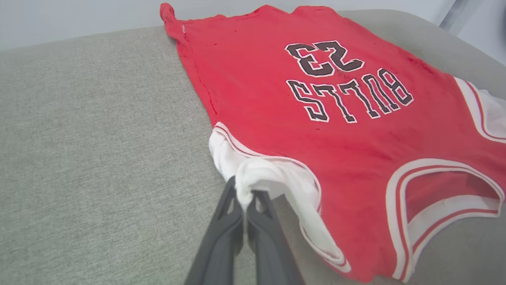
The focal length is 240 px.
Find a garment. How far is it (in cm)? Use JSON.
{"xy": [395, 153], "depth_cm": 23.6}
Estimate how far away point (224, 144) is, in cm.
20.3
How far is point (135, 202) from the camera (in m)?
0.177
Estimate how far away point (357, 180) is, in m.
0.213
